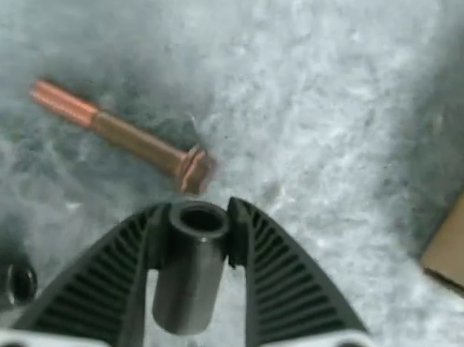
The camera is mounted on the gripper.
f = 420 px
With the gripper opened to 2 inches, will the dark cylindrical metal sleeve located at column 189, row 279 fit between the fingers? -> yes
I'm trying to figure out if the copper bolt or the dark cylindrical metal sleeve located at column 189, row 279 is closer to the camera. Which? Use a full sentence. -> Looking at the copper bolt and the dark cylindrical metal sleeve located at column 189, row 279, the camera sits closer to the dark cylindrical metal sleeve.
